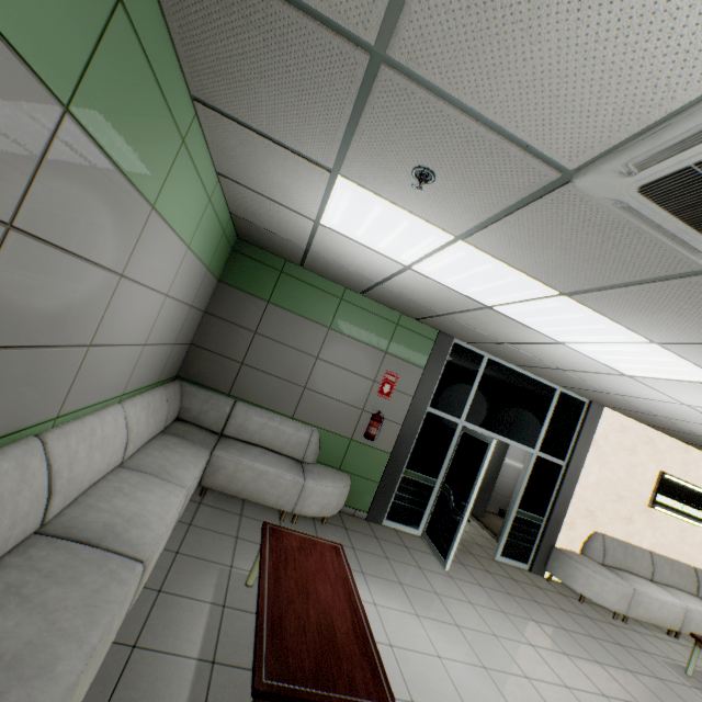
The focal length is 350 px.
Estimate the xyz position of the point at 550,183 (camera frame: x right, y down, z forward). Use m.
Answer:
(0.98, -0.82, 1.73)

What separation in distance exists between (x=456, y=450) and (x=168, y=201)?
5.40m

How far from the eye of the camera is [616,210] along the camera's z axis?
164cm

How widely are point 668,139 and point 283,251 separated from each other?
4.23 m

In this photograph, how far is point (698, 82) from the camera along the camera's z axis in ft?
3.51

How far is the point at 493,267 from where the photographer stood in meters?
2.81

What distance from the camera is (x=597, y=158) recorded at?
1.48m

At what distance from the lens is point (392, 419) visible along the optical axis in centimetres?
573

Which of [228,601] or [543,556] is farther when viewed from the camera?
[543,556]

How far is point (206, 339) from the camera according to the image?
16.7 ft

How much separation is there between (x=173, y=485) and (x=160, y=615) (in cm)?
93

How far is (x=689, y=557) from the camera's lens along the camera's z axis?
712cm

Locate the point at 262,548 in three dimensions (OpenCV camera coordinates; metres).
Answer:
(-0.70, 1.57, 2.78)

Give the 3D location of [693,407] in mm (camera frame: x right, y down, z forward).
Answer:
(4261, 702, 4363)

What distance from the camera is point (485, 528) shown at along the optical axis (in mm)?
7922

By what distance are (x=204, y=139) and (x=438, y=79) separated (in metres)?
2.01

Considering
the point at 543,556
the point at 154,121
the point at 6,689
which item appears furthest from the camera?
the point at 543,556

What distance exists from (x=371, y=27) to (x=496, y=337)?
4.13m

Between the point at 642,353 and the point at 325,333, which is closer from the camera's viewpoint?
the point at 642,353

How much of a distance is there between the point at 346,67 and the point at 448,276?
216 cm

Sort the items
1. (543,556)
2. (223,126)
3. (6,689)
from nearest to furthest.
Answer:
(6,689) < (223,126) < (543,556)

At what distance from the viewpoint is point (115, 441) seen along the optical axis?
276cm

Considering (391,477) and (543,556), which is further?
(543,556)
